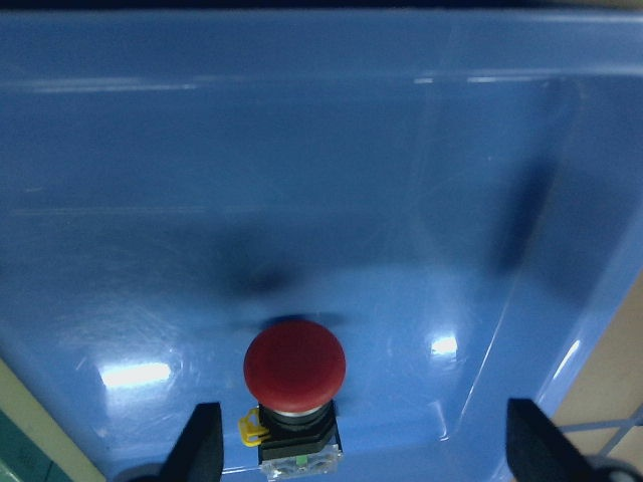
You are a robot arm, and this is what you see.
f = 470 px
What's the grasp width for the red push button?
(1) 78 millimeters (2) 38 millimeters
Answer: 2
